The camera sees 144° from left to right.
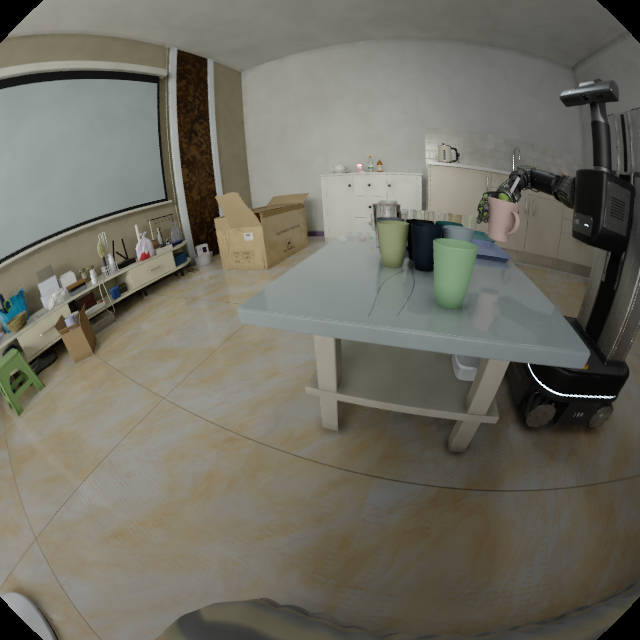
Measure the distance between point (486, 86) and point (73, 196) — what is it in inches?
162.51

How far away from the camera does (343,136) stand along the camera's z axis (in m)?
2.50

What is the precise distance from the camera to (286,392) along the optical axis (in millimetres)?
855

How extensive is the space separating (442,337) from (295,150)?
10.998ft

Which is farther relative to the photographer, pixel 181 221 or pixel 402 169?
pixel 402 169

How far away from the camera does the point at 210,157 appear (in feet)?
7.92

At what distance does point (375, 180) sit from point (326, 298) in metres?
2.41

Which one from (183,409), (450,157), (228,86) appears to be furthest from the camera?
(228,86)

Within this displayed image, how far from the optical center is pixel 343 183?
2.45m

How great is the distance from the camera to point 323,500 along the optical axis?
0.51 meters

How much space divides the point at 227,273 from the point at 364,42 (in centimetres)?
326.0

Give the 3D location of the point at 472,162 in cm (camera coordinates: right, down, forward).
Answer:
(171.6, -177.3, 212.3)

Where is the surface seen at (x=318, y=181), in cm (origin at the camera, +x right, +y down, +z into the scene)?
(-1.9, -175.6, 290.7)

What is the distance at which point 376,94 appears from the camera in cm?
209.1

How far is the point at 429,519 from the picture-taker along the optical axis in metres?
0.42

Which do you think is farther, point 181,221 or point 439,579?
point 181,221

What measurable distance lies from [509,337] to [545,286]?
6.746ft

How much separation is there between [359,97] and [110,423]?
3.60 meters

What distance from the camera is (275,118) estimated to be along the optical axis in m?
2.61

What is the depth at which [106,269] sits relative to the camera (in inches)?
56.14

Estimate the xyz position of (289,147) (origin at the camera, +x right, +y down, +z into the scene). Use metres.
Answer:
(-0.398, -2.249, 2.782)

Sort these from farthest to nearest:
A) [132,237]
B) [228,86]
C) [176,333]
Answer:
1. [228,86]
2. [132,237]
3. [176,333]

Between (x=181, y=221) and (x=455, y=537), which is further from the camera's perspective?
(x=181, y=221)
